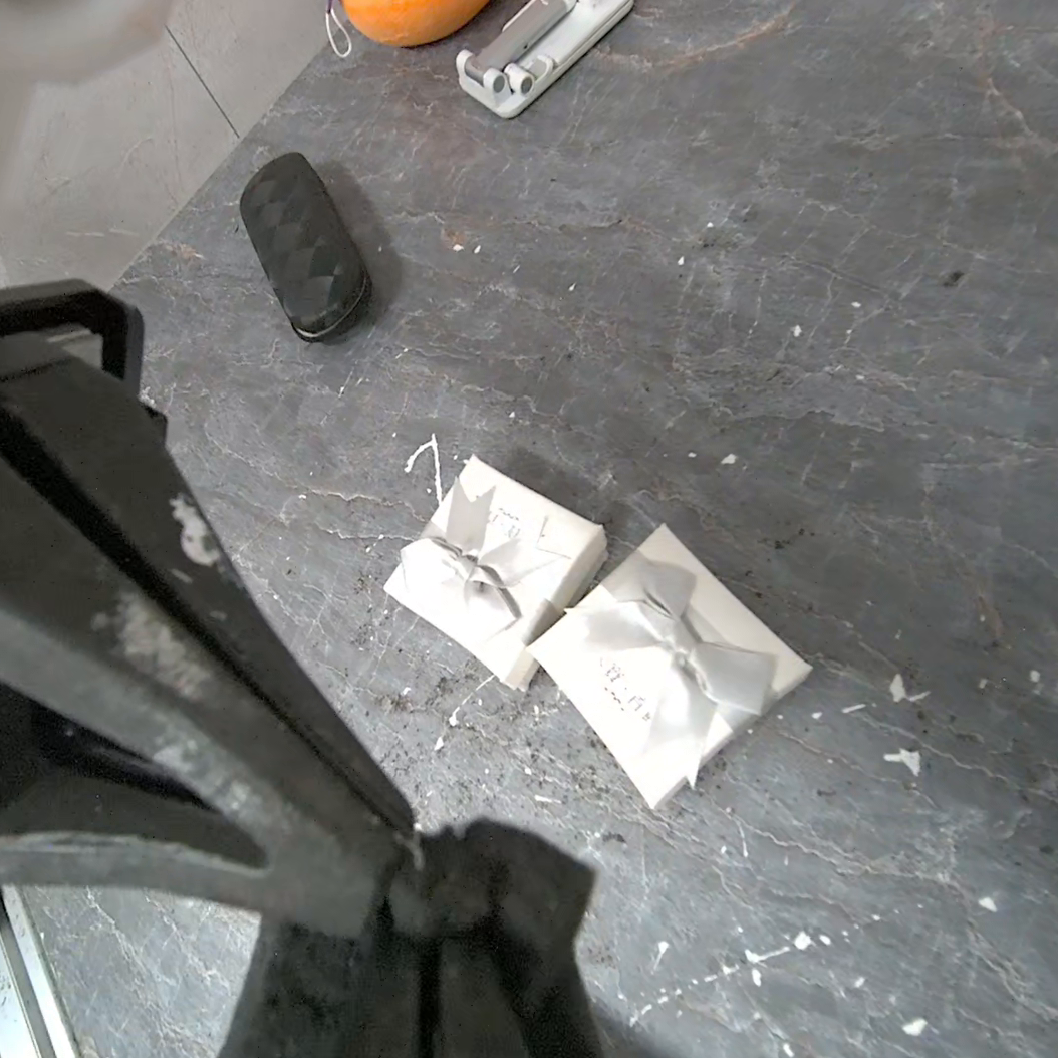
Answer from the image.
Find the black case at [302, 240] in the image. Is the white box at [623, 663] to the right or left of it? right
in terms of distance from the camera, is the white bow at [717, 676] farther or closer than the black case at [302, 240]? closer
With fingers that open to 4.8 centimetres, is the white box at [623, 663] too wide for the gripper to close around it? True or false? true
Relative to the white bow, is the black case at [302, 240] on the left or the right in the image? left
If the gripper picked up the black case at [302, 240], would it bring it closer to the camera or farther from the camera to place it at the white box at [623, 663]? closer
